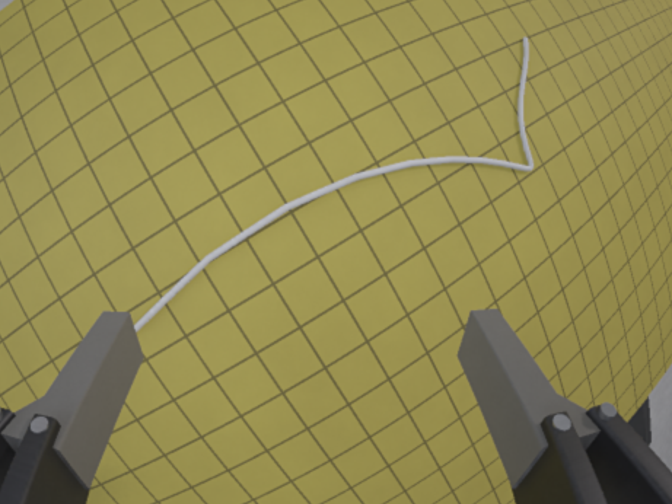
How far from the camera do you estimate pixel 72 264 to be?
18.1cm

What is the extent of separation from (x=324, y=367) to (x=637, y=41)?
43.7cm

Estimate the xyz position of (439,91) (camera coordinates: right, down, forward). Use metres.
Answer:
(0.067, -0.101, 0.223)

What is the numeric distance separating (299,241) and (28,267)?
164 mm

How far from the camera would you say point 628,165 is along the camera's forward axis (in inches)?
10.42

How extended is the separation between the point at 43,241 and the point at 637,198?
17.65 inches

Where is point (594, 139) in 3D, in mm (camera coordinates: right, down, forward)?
(210, -89, 254)

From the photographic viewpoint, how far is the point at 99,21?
0.178m

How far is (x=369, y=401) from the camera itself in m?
0.219

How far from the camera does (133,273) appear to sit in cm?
18.9

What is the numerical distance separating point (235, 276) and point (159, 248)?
0.044 meters

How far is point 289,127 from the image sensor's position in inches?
8.06

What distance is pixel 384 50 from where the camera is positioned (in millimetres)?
215

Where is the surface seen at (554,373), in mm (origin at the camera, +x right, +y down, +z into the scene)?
(167, 90, 250)

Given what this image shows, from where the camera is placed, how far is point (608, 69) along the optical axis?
261 millimetres

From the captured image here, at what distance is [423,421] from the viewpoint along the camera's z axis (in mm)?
227
